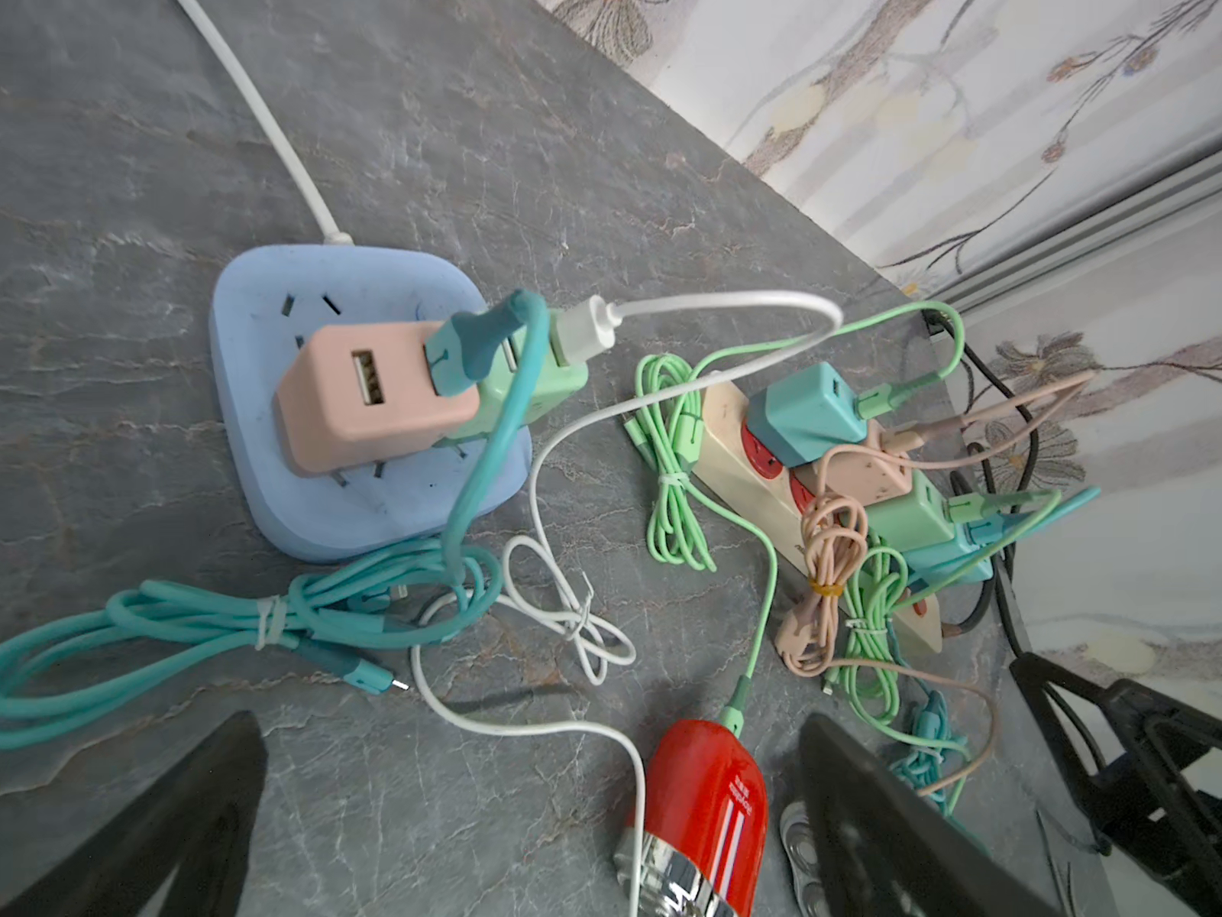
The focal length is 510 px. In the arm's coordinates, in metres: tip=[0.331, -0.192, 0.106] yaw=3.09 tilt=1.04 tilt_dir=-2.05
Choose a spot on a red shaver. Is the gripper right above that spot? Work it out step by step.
Red shaver: pixel (706, 794)
Spot straight below the gripper: (374, 728)
Gap right in the image ≈ 0.119 m
Gap up in the image ≈ -0.022 m
Image right, in the arm's axes = (cos(yaw), sin(yaw)) = (cos(3.09), sin(3.09)) = (-0.999, 0.052)
Image up, in the arm's axes = (-sin(yaw), cos(yaw)) = (-0.052, -0.999)
Move = gap right × image right + gap up × image up = 0.119 × (-0.999, 0.052) + (-0.022) × (-0.052, -0.999) = (-0.118, 0.028) m
New position = tip + move = (0.331, -0.192) + (-0.118, 0.028) = (0.213, -0.164) m
Distance to move = √((-0.118)² + 0.028²) = 0.121 m
Lined up (within 0.02 m)? 0.121 ≥ 0.02, so no
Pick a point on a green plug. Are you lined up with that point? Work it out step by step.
Green plug: pixel (737, 701)
Spot straight below the gripper: (374, 728)
Gap right in the image ≈ 0.159 m
Gap up in the image ≈ 0.008 m
Image right, in the arm's axes = (cos(yaw), sin(yaw)) = (cos(3.09), sin(3.09)) = (-0.999, 0.052)
Image up, in the arm's axes = (-sin(yaw), cos(yaw)) = (-0.052, -0.999)
Move = gap right × image right + gap up × image up = 0.159 × (-0.999, 0.052) + 0.008 × (-0.052, -0.999) = (-0.159, 0.000) m
New position = tip + move = (0.331, -0.192) + (-0.159, 0.000) = (0.172, -0.192) m
Distance to move = √((-0.159)² + 0.000²) = 0.159 m
Lined up (within 0.02 m)? 0.159 ≥ 0.02, so no
